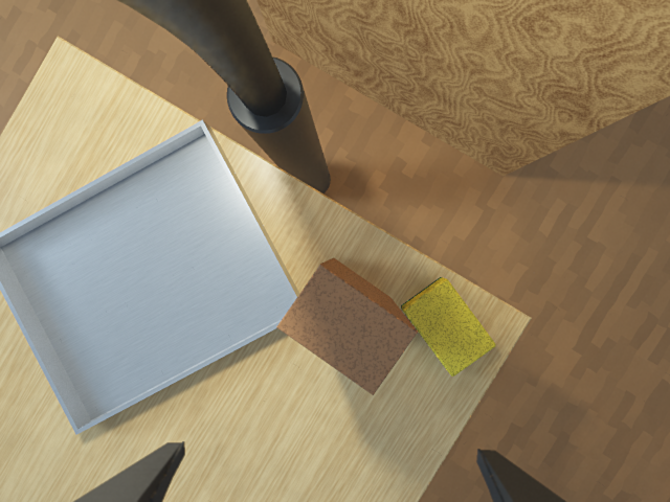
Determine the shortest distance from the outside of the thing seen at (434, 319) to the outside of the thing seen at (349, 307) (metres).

0.015 m.

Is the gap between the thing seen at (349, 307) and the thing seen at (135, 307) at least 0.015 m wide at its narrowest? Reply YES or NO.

NO.

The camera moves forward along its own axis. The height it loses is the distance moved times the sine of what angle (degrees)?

88°.

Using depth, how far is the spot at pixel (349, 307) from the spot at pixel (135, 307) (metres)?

0.337 m.

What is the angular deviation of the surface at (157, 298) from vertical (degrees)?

90°.

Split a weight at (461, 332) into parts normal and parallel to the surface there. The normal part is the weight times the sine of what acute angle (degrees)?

90°.

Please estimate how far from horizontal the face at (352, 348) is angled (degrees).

0°.

